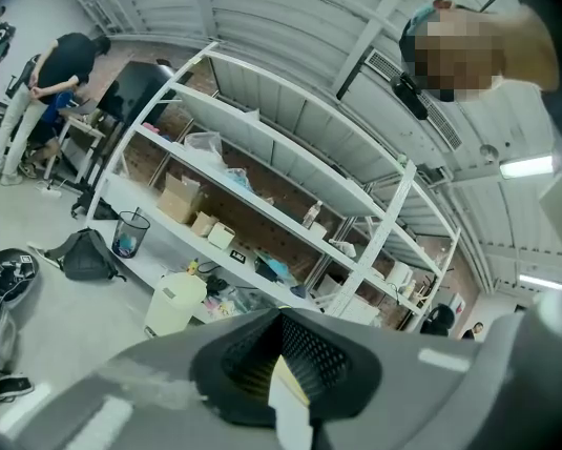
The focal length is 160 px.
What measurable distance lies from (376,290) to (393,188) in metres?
1.197

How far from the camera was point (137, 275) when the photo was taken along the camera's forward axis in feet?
2.941

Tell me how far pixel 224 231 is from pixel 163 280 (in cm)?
44.3

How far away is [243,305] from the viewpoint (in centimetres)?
112.1

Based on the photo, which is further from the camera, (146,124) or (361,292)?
(361,292)

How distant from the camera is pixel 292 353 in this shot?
8.8 centimetres

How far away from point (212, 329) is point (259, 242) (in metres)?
1.435

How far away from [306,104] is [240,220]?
43.89 inches

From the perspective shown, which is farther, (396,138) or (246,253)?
(396,138)

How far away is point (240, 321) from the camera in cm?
8.4

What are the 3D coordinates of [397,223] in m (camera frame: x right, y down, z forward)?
(1.368, -0.021, 1.639)

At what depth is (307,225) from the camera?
1012 mm

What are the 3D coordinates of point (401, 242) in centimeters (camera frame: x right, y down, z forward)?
(103.5, 14.5, 117.9)

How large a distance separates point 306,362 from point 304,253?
1.505 meters

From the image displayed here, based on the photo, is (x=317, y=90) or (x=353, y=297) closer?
(x=353, y=297)

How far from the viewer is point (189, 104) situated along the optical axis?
982mm

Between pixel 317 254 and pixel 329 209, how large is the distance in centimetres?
46.7

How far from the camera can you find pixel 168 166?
52.01 inches

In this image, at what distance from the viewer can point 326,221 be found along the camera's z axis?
1562mm

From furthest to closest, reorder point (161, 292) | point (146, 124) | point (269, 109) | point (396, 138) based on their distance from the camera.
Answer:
point (396, 138) → point (269, 109) → point (146, 124) → point (161, 292)

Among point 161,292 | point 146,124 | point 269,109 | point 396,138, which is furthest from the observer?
point 396,138

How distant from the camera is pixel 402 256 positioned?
1.460 metres

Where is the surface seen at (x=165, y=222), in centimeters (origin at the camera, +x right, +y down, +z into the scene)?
(-69.3, -1.7, 81.8)
